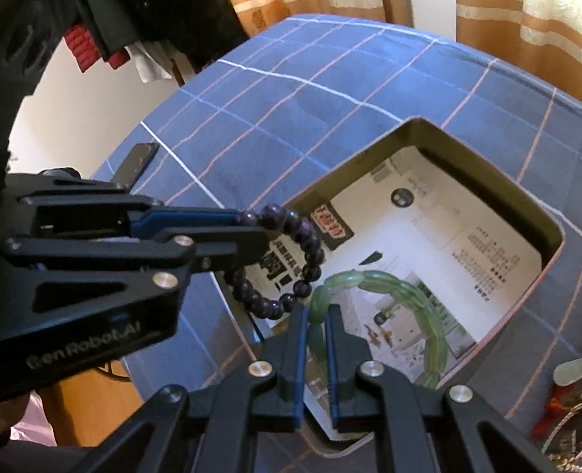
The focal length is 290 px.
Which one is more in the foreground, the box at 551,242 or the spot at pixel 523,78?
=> The box at 551,242, it seems.
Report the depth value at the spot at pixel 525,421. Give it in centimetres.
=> Looks like 11cm.
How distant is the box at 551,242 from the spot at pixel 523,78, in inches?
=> Best guess: 10in.
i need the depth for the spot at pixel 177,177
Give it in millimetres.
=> The spot at pixel 177,177 sits about 329mm away.
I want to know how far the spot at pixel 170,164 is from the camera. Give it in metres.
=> 0.35m from the camera.
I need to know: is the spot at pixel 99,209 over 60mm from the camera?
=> Yes.
